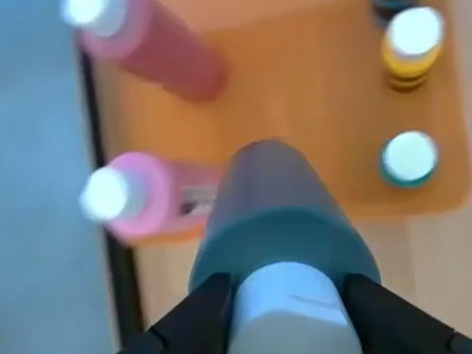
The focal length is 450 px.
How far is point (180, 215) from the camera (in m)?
0.277
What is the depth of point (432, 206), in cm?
34.3
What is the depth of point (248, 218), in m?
0.106
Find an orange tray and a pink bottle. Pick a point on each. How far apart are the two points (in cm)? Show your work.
Orange tray: pixel (281, 13), depth ≈ 37.0 cm
Pink bottle: pixel (135, 35), depth ≈ 25.8 cm
Difference across the image ≈ 11.3 cm
Depth difference = 37.0 - 25.8 = 11.2 cm
Distance = sqrt(difference across the image^2 + depth difference^2) = sqrt(11.3^2 + 11.2^2) = 15.9 cm
